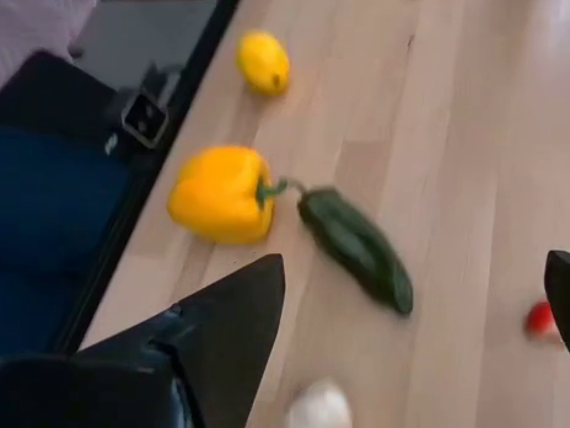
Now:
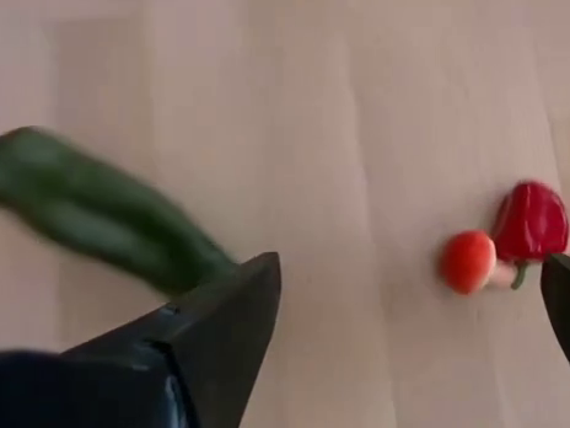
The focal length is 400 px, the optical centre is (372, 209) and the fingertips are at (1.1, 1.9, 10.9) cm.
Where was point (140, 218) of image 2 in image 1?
[368, 240]
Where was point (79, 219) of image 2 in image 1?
[341, 232]
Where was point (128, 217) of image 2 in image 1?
[362, 238]
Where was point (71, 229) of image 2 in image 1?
[336, 236]
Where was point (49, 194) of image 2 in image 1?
[332, 218]
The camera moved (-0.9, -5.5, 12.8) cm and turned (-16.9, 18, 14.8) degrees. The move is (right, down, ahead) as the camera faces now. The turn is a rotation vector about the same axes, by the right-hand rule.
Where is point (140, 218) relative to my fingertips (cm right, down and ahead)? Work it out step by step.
In image 1: (368, 240)
Lens distortion: small
With the camera's turn undone = (368, 240) rotated by (16.9, -18, -14.8) degrees = (229, 137)
Disparity in x = 229 - 140 = 89 px
Pixels from centre = 229 - 372 = -143 px
Depth = (focal length × move right - pixels from centre × move ahead) / disparity = (400 × (-0.9) - (-143) × 12.8) / 89 = (-360 - (-1830.4)) / 89 = 1470.4 / 89 = 16.5 cm
Right of the camera = (x - centre x) × depth / focal length = (140 - 372) × 16.5 / 400 = -9.6 cm
Down from the camera = (y - centre y) × depth / focal length = (218 - 209) × 16.5 / 400 = 0.4 cm
From the fingertips = (right, down, depth) - fingertips = (-9.6, 0.4, 16.5) - (1.1, 1.9, 10.9) = (-10.7, -1.5, 5.6) cm
If I closed now, would that point be between the fingertips? no
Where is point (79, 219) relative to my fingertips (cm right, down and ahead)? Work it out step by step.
In image 1: (341, 232)
Lens distortion: small
With the camera's turn undone = (341, 232) rotated by (16.9, -18, -14.8) degrees = (197, 135)
Disparity in x = 197 - 79 = 118 px
Pixels from centre = 197 - 372 = -175 px
Depth = (focal length × move right - pixels from centre × move ahead) / disparity = (400 × (-0.9) - (-175) × 12.8) / 118 = (-360 - (-2240)) / 118 = 1880 / 118 = 15.9 cm
Right of the camera ≈ -11.8 cm
Down from the camera ≈ 0.4 cm
From the fingertips = (right, down, depth) - fingertips = (-11.8, 0.4, 15.9) - (1.1, 1.9, 10.9) = (-12.9, -1.5, 5.0) cm
If I closed now, would that point be between the fingertips? no
